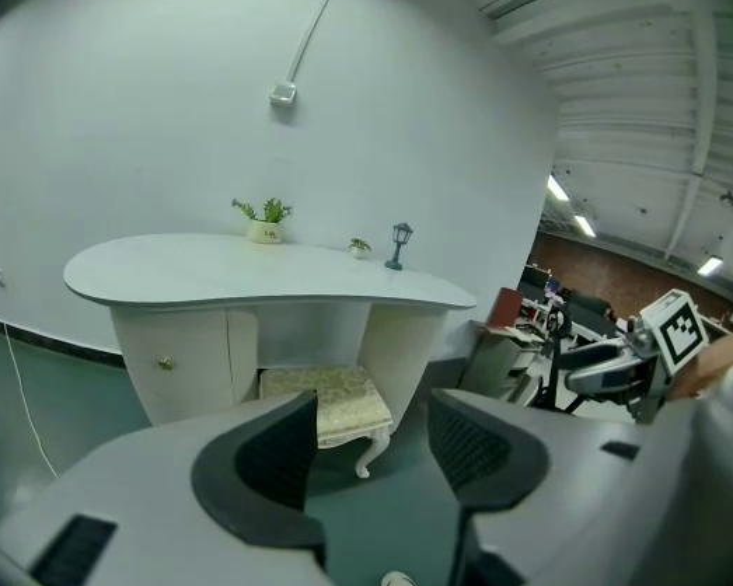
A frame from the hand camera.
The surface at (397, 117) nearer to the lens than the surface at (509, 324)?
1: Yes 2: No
1: Yes
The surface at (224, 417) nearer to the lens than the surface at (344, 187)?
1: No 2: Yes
2: Yes
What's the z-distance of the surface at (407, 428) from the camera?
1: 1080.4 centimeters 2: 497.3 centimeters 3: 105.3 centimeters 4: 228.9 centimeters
3: 105.3 centimeters
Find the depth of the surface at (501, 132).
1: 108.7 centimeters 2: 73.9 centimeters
1: 108.7 centimeters
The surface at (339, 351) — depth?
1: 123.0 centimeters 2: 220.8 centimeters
1: 123.0 centimeters
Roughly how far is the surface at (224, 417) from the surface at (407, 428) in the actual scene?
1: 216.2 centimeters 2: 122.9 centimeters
2: 122.9 centimeters
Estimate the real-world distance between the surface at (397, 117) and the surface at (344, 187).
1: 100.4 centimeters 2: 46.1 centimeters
2: 46.1 centimeters
